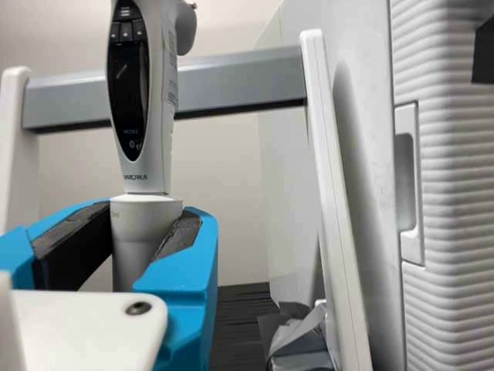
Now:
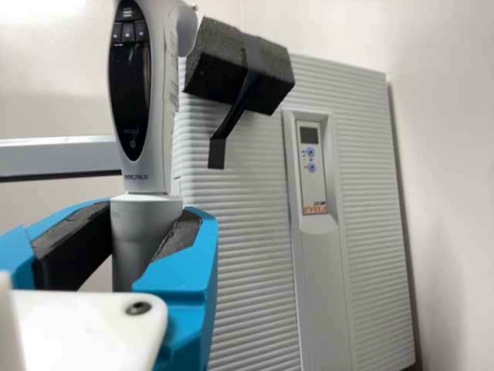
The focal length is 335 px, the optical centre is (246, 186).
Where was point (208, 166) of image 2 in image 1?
[472, 80]
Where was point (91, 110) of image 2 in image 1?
[200, 43]
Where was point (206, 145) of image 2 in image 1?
[469, 42]
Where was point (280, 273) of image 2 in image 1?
out of view
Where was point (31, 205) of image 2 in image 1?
hidden
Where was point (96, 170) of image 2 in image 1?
[266, 101]
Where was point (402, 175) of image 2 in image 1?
out of view
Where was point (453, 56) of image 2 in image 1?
out of view
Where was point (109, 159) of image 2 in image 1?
[281, 85]
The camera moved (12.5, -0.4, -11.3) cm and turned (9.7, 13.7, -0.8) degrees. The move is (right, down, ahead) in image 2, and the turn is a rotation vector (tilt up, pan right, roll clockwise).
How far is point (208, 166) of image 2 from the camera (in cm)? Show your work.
Match in image 1: (472, 80)
Lens distortion: small
With the camera's turn undone = (472, 80) rotated by (-9.7, -13.7, 0.8) degrees = (365, 151)
Disparity in x = 365 - 208 = 157 px
Pixels from centre = 365 - 246 = 119 px
Depth = (focal length * move right - pixels from centre * move ahead) / disparity = (335 * 12.5 - 119 * (-11.3)) / 157 = (4187.5 - (-1344.7)) / 157 = 5532.2 / 157 = 35.2 cm
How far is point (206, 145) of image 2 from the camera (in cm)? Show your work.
Match in image 1: (469, 42)
Lens distortion: small
With the camera's turn undone = (469, 42) rotated by (-9.7, -13.7, 0.8) degrees = (361, 119)
Disparity in x = 361 - 206 = 155 px
Pixels from centre = 361 - 246 = 115 px
Depth = (focal length * move right - pixels from centre * move ahead) / disparity = (335 * 12.5 - 115 * (-11.3)) / 155 = (4187.5 - (-1299.5)) / 155 = 5487 / 155 = 35.4 cm
